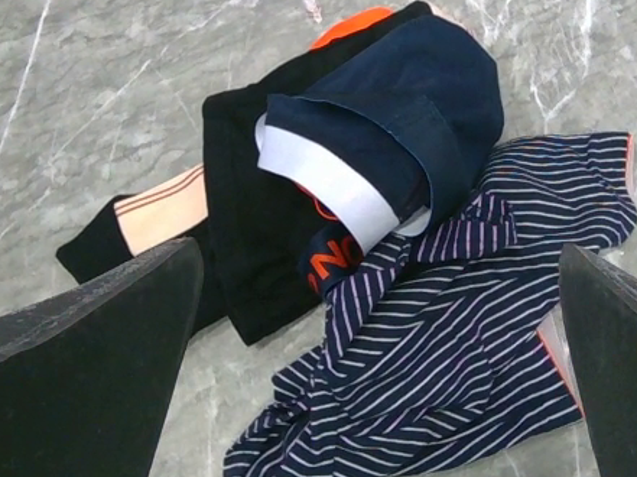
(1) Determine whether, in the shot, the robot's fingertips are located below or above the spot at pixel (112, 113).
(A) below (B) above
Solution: A
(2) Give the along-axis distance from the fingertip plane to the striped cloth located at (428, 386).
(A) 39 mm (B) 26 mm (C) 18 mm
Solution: A
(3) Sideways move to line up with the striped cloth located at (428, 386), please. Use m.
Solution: 0.019 m to the right.
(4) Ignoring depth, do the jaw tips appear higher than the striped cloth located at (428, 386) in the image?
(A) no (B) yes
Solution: B
